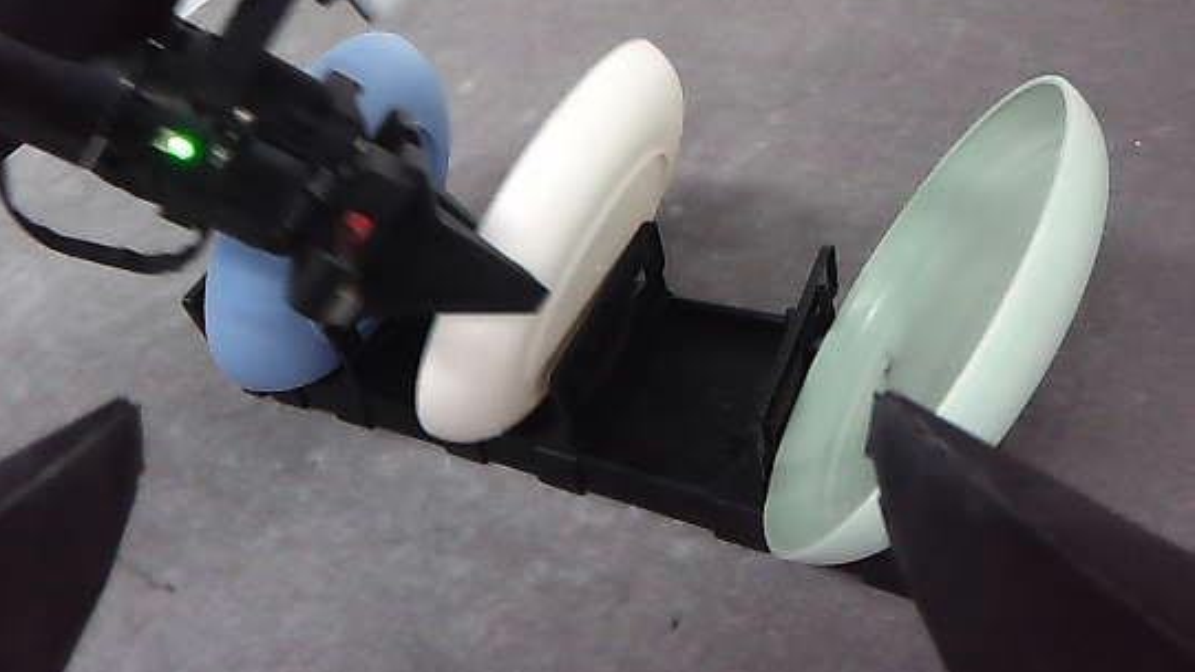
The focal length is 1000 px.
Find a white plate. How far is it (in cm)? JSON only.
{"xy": [588, 182], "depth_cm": 37.6}
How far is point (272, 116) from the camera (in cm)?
35.2
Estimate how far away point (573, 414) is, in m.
0.457
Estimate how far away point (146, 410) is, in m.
0.613
